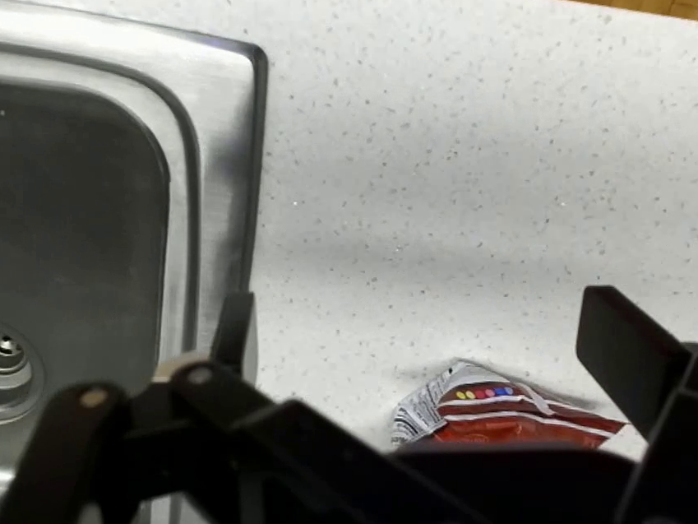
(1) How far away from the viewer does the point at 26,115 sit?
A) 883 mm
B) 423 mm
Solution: B
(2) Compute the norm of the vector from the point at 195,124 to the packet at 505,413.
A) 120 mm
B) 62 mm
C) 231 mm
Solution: C
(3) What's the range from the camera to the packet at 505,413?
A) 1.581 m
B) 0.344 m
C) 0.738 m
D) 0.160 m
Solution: B
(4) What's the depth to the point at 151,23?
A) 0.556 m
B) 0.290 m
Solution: B
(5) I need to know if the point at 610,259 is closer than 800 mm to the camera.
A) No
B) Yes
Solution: B
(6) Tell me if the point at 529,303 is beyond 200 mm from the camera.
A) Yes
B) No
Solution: A
